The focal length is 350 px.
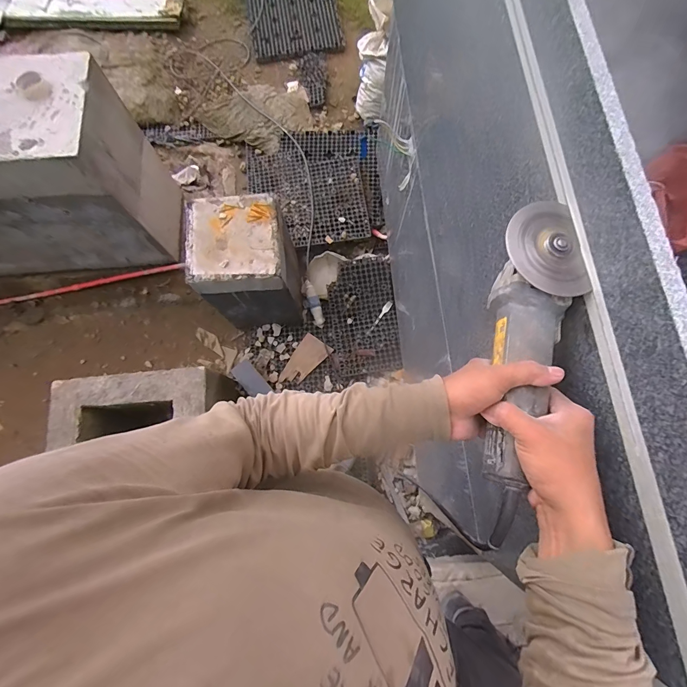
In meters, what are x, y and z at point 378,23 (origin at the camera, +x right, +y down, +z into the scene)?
(0.136, -1.242, 1.368)

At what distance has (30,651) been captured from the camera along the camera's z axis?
127 mm

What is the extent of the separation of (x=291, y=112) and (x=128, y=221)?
3.089 feet

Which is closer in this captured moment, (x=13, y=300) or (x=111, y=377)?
(x=111, y=377)

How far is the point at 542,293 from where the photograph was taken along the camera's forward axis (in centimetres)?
35.3

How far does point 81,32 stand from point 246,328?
1.740 m

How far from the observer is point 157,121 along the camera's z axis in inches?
67.93

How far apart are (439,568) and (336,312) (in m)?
0.997

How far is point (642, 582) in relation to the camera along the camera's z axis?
316 mm

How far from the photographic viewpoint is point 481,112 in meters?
0.562

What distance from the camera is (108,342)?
5.287 ft

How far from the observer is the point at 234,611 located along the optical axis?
6.85 inches

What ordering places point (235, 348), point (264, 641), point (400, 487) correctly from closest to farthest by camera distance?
point (264, 641) < point (400, 487) < point (235, 348)

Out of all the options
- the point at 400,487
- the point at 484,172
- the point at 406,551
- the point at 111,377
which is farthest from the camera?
the point at 400,487

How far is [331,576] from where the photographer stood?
0.768 feet

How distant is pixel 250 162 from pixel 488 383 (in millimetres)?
1766

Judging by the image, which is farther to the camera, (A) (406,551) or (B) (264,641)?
(A) (406,551)

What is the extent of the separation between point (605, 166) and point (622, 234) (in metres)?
0.069

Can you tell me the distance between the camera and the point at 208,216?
3.861ft

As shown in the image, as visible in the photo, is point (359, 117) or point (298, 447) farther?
point (359, 117)

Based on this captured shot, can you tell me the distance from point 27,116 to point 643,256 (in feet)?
4.750

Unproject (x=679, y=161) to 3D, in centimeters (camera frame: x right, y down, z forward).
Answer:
(122.8, -66.6, 128.8)

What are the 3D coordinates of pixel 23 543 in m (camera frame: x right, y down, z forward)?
(-0.130, 0.081, 0.143)
